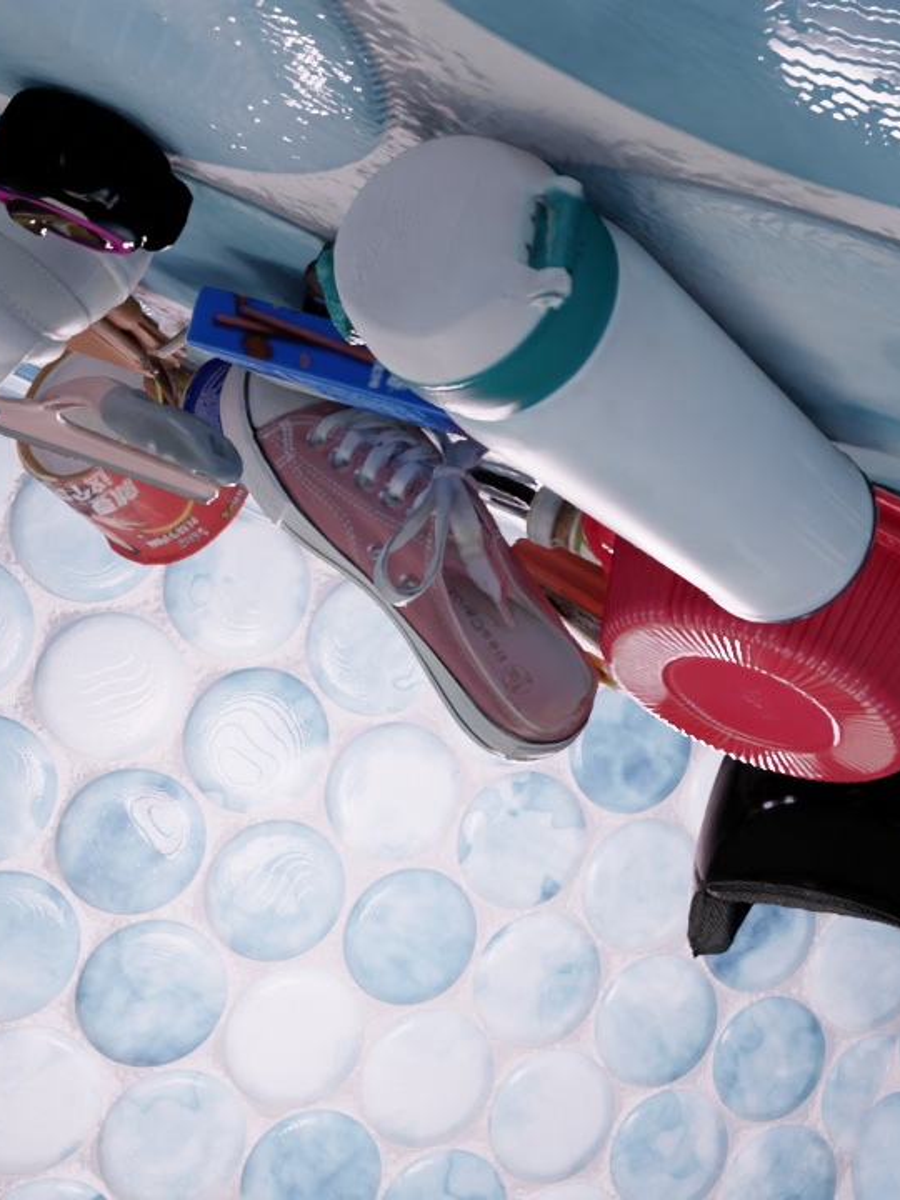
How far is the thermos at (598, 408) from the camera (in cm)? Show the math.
Edges: (378, 170), (818, 610)
Actual size across the view: about 17.7 cm
Size in pixels = sqrt((818 - 378)^2 + (610 - 170)^2) = 622 px
Focal length: about 1530 px
Distance from the camera = focal length * actual size / size in pixels = 1530 * 17.7 / 622 = 43.5 cm
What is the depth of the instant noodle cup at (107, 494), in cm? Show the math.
Edges: (35, 377), (205, 547)
Actual size across the view: about 16.0 cm
Size in pixels = sqrt((205 - 35)^2 + (547 - 377)^2) = 240 px
Distance from the camera = focal length * actual size / size in pixels = 1530 * 16.0 / 240 = 102.0 cm
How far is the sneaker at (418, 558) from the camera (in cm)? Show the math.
Edges: (214, 358), (571, 744)
Actual size across the view: about 23.5 cm
Size in pixels = sqrt((571 - 214)^2 + (744 - 358)^2) = 526 px
Distance from the camera = focal length * actual size / size in pixels = 1530 * 23.5 / 526 = 68.4 cm
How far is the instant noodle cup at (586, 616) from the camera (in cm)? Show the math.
Edges: (553, 546), (689, 736)
Actual size across the view: about 13.6 cm
Size in pixels = sqrt((689 - 553)^2 + (736 - 546)^2) = 234 px
Distance from the camera = focal length * actual size / size in pixels = 1530 * 13.6 / 234 = 88.9 cm
